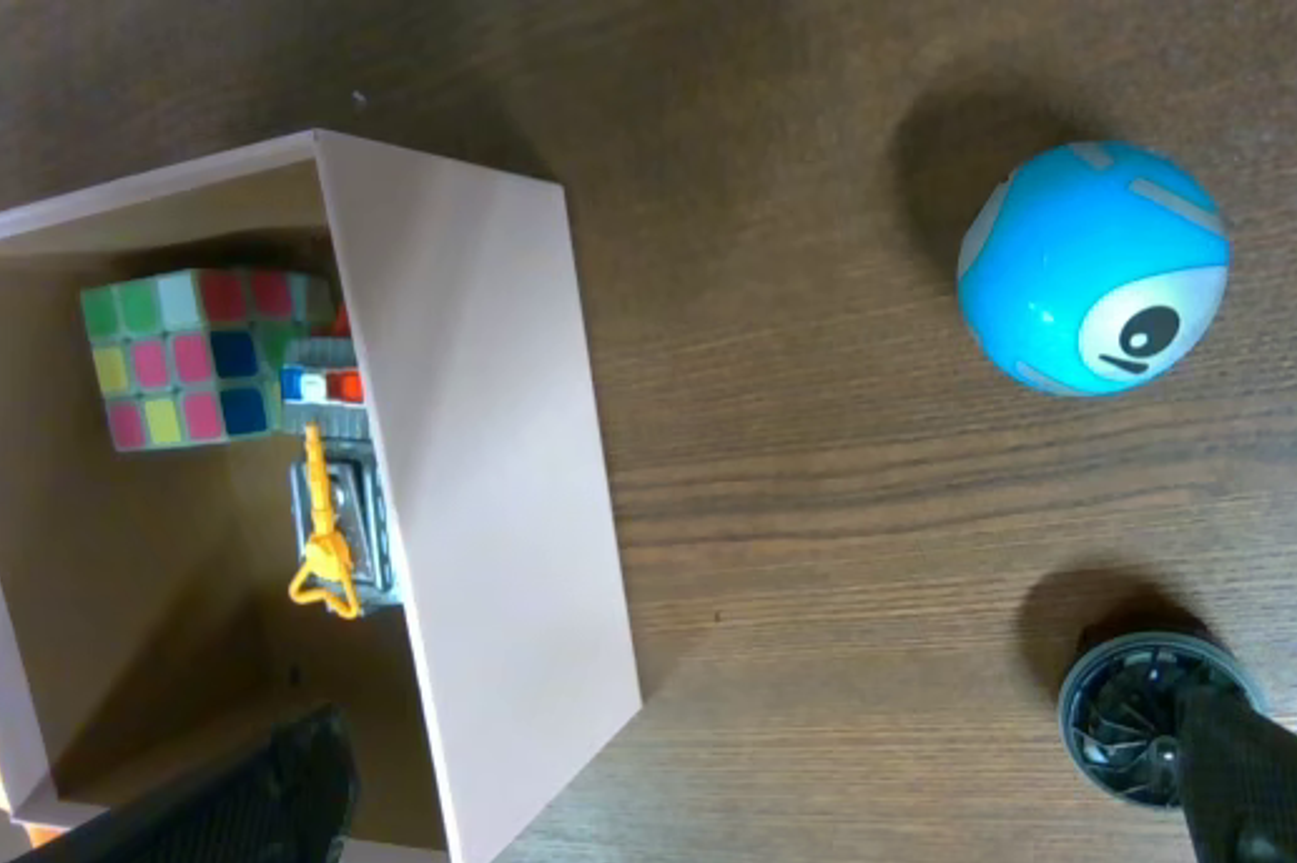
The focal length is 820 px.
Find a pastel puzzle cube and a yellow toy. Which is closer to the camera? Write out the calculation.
Pastel puzzle cube: pixel (191, 329), depth ≈ 25.9 cm
Yellow toy: pixel (327, 553), depth ≈ 22.9 cm
Comparison: 22.9 < 25.9
Closer to the camera: yellow toy
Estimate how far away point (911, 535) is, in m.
0.26
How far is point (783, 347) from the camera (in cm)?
25.8
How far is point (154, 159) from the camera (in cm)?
33.2
